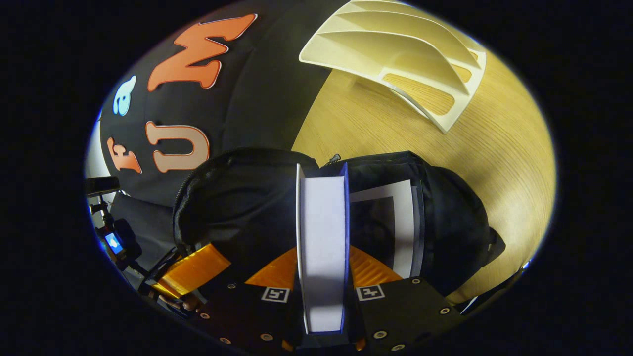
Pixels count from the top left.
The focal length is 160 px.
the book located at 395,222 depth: 188 millimetres
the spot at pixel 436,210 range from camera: 145 millimetres
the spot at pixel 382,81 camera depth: 102 millimetres
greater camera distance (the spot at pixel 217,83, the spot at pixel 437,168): the spot at pixel 217,83
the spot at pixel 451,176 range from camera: 140 millimetres
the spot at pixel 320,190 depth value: 116 millimetres
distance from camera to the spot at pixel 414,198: 174 millimetres
